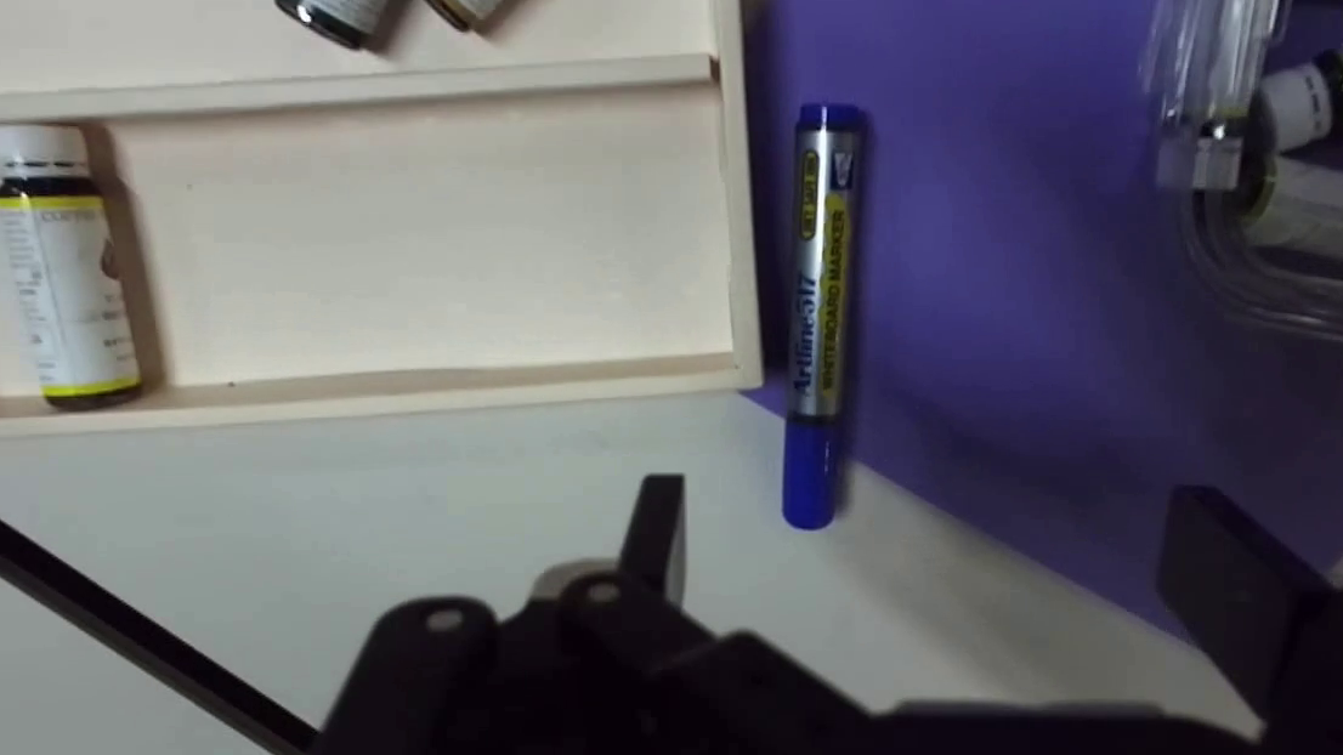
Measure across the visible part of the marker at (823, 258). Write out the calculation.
Actual size ≈ 13.2 cm
Edges: (809, 530), (832, 105)
Size in pixels = √((832 - 809)² + (530 - 105)²) = 426 px
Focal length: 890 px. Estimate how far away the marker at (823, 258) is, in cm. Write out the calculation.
Distance = focal length × actual size / size in pixels = 890 × 13.2 / 426 = 27.6 cm
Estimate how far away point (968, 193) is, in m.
0.271
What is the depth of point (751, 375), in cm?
26.9
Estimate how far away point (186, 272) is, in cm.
27.2
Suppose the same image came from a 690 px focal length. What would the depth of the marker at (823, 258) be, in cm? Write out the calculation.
Distance = focal length × actual size / size in pixels = 690 × 13.2 / 426 = 21.4 cm
